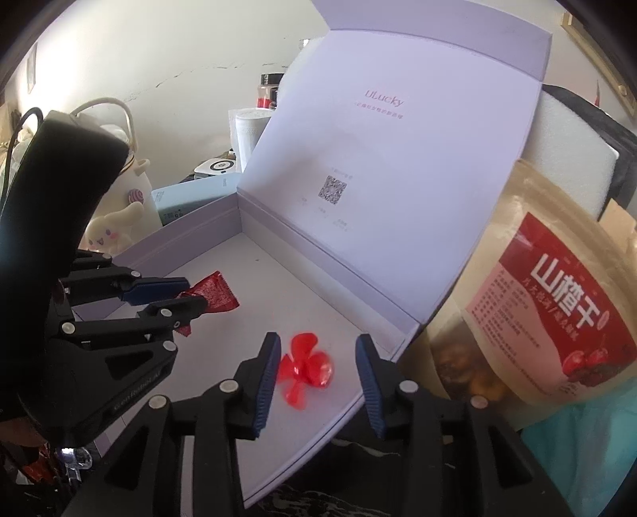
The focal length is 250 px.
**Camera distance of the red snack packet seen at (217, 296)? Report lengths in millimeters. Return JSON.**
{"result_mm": 170}

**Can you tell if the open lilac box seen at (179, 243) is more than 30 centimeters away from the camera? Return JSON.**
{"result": false}

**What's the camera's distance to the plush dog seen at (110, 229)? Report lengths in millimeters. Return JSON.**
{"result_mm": 151}

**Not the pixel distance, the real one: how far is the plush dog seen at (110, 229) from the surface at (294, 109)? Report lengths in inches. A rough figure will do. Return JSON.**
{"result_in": 8}

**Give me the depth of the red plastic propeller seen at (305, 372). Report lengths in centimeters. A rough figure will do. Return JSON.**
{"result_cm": 17}

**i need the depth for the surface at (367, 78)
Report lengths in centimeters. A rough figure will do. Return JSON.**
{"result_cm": 15}

